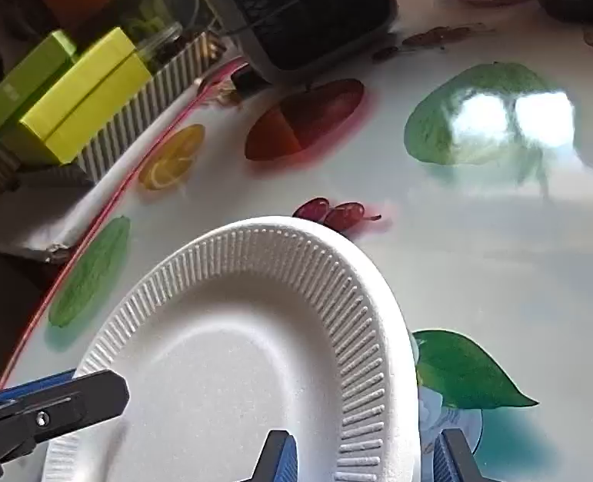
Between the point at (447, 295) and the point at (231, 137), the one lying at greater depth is the point at (231, 137).
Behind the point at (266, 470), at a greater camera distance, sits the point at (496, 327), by forty millimetres.
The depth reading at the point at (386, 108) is two hundred fifty-three millimetres.
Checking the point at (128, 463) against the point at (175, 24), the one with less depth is the point at (128, 463).
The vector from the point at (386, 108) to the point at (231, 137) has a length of one hundred eighteen millimetres.
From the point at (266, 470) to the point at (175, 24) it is five hundred fifty-one millimetres.
